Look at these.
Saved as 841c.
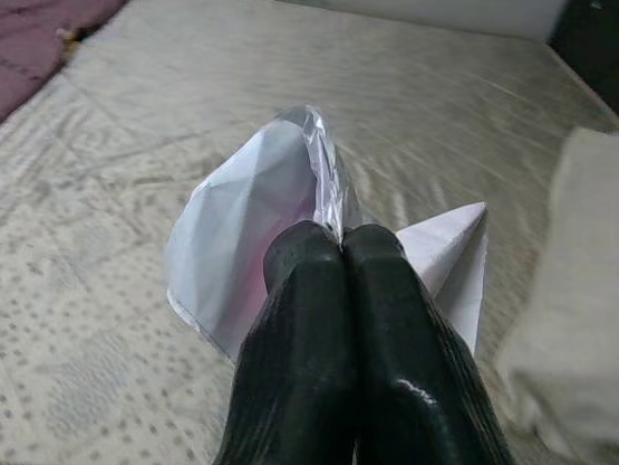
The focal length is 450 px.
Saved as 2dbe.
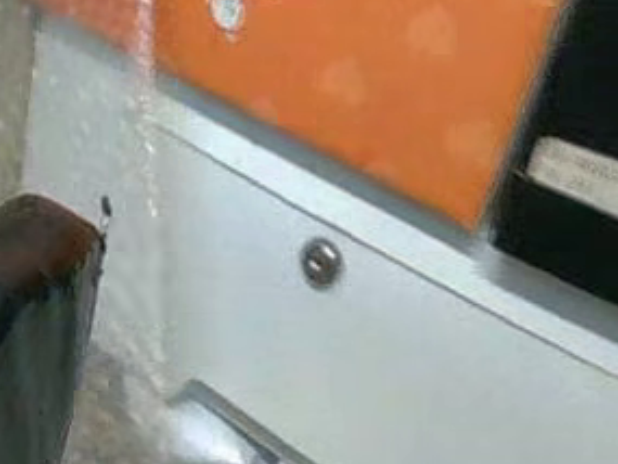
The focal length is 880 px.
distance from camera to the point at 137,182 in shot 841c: 25.7 in
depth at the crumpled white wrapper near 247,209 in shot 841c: 4.3 in
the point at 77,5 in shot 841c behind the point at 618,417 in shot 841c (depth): 24.0 in
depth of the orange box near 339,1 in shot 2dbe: 13.3 in
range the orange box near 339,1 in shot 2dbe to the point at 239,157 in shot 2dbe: 3.4 in
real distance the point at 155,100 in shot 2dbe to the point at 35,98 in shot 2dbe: 3.2 in
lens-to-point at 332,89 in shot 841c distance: 37.2 in
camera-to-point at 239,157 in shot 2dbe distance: 15.3 in
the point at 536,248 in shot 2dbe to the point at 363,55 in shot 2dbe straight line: 3.9 in
